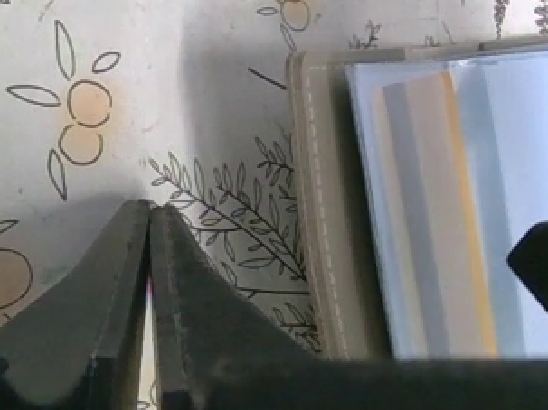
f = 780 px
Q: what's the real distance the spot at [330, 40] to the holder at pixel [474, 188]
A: 5.0 cm.
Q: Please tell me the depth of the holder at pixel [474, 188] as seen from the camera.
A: 19.7 cm.
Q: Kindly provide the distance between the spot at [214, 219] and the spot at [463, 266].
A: 6.0 cm.
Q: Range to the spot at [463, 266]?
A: 18.7 cm.
